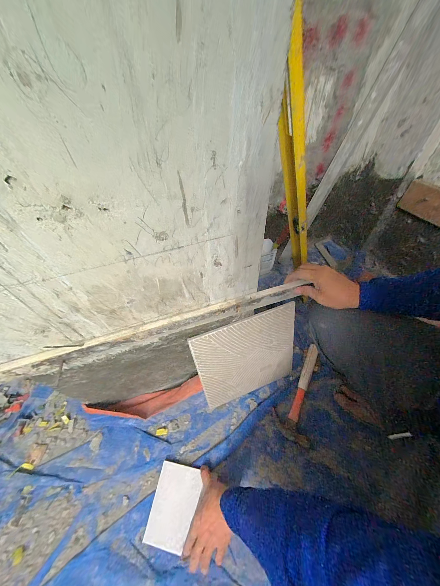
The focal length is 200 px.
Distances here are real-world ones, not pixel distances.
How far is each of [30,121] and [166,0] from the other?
143 millimetres

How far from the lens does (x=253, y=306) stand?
1.540 feet

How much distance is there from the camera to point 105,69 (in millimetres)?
166

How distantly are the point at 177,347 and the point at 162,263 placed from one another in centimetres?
27.2

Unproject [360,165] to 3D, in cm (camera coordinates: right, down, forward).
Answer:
(60.6, -55.1, 88.0)

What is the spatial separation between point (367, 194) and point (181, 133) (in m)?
1.027

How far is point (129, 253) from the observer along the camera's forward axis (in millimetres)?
289

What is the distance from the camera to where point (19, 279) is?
0.865 ft

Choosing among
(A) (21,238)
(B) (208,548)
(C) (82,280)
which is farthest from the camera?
(B) (208,548)

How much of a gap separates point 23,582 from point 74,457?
0.692ft

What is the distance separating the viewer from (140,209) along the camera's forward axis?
0.823 ft

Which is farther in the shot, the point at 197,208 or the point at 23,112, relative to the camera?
the point at 197,208

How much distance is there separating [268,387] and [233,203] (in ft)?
2.006

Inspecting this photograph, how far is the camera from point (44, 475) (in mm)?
542

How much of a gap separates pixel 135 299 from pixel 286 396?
57.6 cm

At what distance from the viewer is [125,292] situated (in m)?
0.336

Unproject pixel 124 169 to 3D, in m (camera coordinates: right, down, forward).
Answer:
(-0.102, -0.131, 0.217)

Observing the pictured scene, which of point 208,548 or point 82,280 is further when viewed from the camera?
point 208,548

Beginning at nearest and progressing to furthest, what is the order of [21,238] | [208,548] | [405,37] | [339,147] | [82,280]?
[21,238] < [82,280] < [208,548] < [405,37] < [339,147]

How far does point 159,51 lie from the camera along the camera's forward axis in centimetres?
16.9

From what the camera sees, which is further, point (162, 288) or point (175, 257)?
point (162, 288)

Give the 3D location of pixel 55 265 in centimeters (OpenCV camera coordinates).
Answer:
(-21.6, -3.6, 26.6)

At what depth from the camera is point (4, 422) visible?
629mm
